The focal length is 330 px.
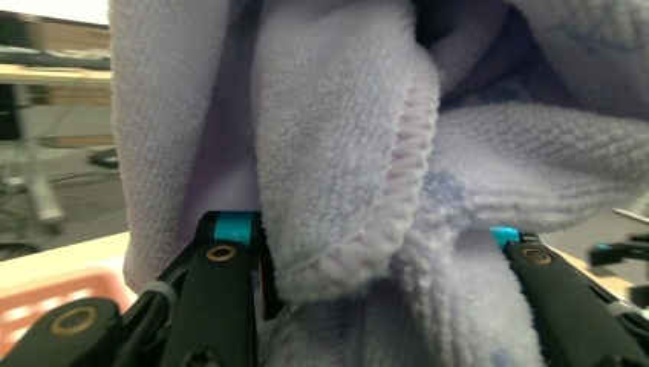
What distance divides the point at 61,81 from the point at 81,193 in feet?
2.272

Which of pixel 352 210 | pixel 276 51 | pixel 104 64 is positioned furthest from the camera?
pixel 104 64

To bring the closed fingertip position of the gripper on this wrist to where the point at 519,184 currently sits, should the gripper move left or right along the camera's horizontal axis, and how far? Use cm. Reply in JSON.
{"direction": "right", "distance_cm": 2.6}

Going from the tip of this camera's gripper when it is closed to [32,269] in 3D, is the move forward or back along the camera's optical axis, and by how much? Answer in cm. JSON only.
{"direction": "forward", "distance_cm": 23.5}

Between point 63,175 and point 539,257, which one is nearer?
point 539,257

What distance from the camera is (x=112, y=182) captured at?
1.779m

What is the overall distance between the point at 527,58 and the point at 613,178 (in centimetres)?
3.0

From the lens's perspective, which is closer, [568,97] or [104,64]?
[568,97]

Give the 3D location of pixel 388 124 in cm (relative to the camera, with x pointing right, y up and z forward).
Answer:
(1.2, 1.1, 6.1)

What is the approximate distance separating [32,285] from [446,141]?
39.1 centimetres

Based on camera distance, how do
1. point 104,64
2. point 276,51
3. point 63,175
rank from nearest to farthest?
1. point 276,51
2. point 104,64
3. point 63,175

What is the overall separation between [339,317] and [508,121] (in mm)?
52

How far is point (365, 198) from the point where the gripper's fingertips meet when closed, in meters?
0.055

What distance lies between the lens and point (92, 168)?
1.884 m

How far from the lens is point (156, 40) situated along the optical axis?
74mm

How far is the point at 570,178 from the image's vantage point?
0.207 ft

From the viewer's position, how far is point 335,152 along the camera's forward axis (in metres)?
0.061

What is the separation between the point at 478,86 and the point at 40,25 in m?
1.869

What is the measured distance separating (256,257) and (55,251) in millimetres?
423

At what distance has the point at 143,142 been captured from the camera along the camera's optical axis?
0.268 feet

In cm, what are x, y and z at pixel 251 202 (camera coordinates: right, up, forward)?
(-2.2, -0.6, 10.1)

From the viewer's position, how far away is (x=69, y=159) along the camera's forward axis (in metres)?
1.928

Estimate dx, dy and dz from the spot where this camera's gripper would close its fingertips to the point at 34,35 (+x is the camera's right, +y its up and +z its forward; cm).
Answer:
(-120.6, 61.4, 125.2)

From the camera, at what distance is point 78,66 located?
4.257 ft

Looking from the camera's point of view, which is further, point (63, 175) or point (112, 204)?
point (63, 175)

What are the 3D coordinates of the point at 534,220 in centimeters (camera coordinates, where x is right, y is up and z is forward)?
(4.0, -0.7, 6.3)

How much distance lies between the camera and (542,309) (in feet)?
0.194
